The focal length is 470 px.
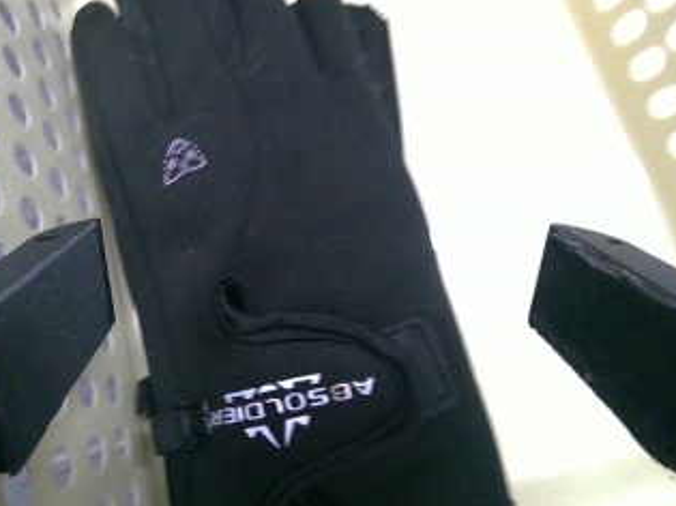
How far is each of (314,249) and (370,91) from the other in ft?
0.177

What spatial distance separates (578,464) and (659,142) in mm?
113

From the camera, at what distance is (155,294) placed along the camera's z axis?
0.137 meters

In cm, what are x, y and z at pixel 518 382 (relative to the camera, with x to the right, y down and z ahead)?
(5.8, 4.2, 15.7)

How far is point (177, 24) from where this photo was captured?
0.500 ft

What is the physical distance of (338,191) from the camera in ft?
0.451

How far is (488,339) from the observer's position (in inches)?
6.26

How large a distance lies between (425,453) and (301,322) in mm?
48

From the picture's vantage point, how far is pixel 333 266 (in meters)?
0.133

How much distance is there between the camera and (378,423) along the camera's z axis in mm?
124

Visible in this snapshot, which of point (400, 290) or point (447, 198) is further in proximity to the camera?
point (447, 198)

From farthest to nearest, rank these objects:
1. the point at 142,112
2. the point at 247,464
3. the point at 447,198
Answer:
the point at 447,198
the point at 142,112
the point at 247,464

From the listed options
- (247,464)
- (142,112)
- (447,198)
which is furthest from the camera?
(447,198)

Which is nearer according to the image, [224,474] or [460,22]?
[224,474]

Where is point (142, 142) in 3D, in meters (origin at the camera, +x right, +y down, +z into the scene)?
(-0.063, -0.036, 0.145)

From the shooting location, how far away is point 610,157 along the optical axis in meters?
0.178

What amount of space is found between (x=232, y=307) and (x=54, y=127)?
78 mm

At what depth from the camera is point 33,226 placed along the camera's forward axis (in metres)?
0.110

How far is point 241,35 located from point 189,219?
0.204 feet

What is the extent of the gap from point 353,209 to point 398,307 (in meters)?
0.031

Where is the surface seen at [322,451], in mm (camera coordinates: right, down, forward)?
(-4, 53, 123)

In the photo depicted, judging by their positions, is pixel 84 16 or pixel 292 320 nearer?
pixel 292 320

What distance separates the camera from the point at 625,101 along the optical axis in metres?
0.181
